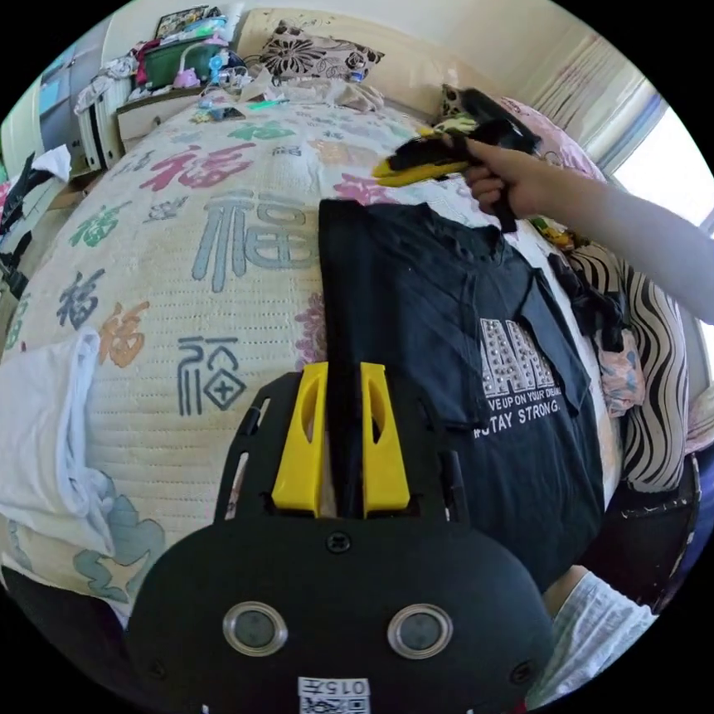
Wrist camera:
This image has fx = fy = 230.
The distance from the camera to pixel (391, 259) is 32 cm.
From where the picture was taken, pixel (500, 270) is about 43 cm away.
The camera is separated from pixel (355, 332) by 25 cm.
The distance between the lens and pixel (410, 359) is 27 cm.
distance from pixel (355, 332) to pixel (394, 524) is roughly 22 cm
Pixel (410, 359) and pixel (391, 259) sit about 16 cm from each other.
